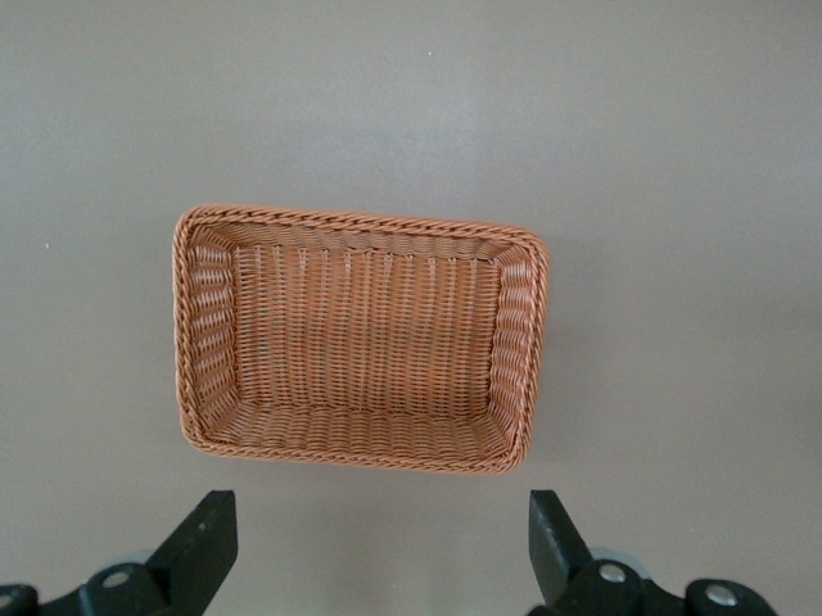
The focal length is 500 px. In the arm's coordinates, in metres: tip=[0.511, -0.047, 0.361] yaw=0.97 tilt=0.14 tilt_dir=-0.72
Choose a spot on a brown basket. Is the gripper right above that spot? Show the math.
Brown basket: at (347, 339)
Where the gripper would land: (410, 297)
Error right in the picture ≈ -0.066 m
Error up in the picture ≈ -0.043 m
Picture right, in the arm's axes = (cos(yaw), sin(yaw)) = (cos(0.97), sin(0.97)) = (0.565, 0.825)
Picture up, in the arm's axes = (-sin(yaw), cos(yaw)) = (-0.825, 0.565)
Move = error right * picture right + error up * picture up = -0.066 * (0.565, 0.825) + (-0.043) * (-0.825, 0.565) = (-0.002, -0.079) m
Target = tip + move = (0.511, -0.047) + (-0.002, -0.079) = (0.509, -0.126) m
Length of the move = sqrt((-0.002)^2 + (-0.079)^2) = 0.079 m
Lined up (within 0.02 m)? 0.079 >= 0.02, so no
